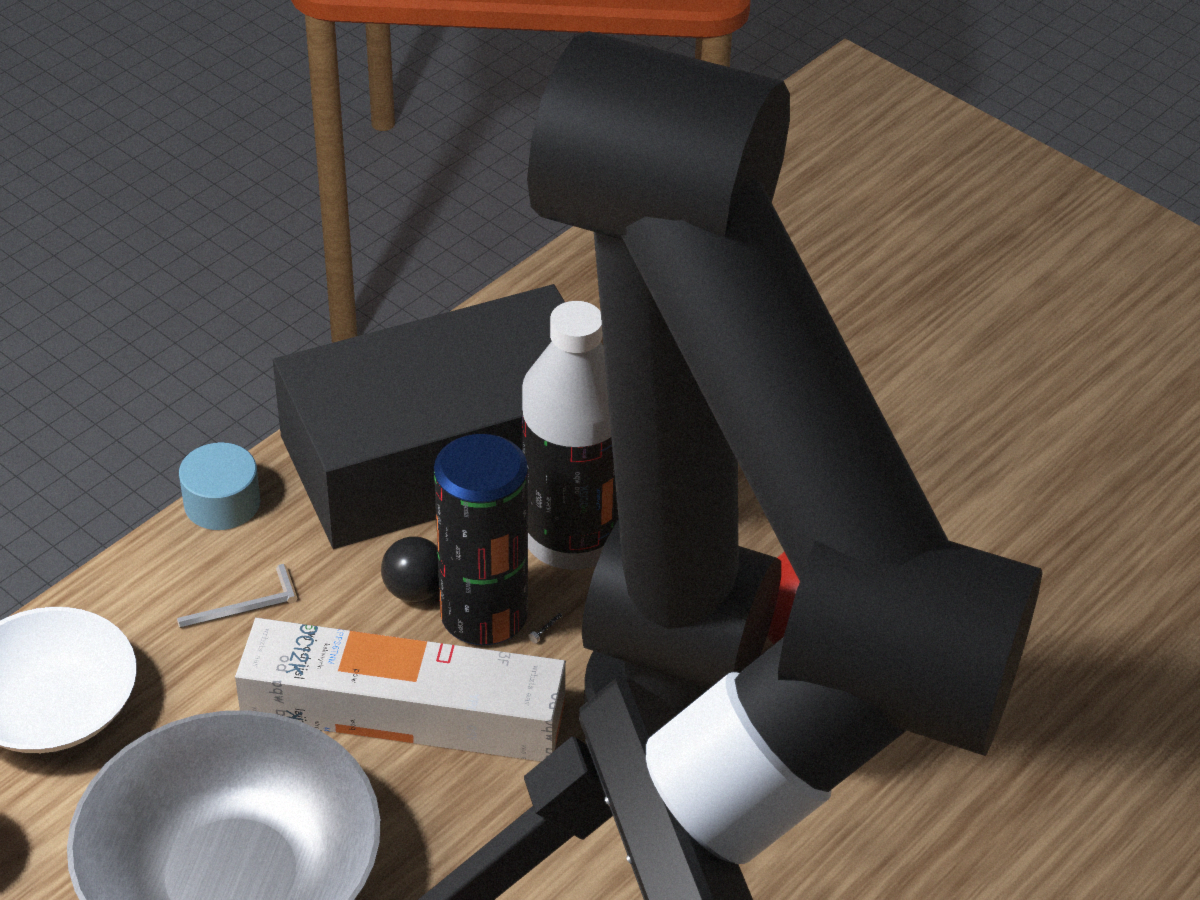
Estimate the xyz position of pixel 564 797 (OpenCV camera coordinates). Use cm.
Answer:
(-1.6, 15.4, 106.6)

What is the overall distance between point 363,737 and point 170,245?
4.649 ft

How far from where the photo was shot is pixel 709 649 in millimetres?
1294

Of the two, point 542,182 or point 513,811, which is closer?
point 542,182

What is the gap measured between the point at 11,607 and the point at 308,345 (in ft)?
1.491

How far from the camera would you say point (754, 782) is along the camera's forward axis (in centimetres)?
98.9

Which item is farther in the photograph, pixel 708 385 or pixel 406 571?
pixel 406 571

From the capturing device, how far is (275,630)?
4.578 feet

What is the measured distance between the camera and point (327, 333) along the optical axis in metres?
2.612

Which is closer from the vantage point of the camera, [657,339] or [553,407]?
[657,339]

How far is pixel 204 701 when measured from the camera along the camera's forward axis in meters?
1.408

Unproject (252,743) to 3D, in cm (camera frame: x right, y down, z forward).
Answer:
(-19.6, 16.5, 135.5)

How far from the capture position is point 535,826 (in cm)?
107.3

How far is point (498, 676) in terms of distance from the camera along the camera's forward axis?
137.5cm

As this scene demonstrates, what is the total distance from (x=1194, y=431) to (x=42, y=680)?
29.60 inches

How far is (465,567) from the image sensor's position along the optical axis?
4.557 feet

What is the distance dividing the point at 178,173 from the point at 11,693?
1474 mm
